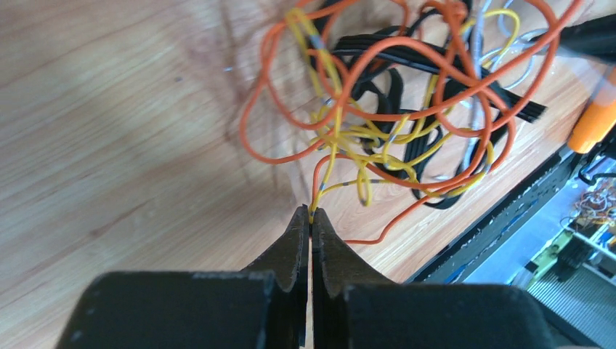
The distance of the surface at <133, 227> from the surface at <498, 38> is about 210 mm.
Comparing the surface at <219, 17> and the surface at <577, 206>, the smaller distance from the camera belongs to the surface at <219, 17>.
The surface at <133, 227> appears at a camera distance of 111 mm.
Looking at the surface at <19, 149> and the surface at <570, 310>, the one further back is the surface at <570, 310>.
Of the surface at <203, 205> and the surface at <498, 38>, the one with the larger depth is the surface at <498, 38>.
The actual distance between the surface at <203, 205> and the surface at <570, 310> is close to 4943 mm.
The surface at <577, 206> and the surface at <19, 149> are 998 mm apart.
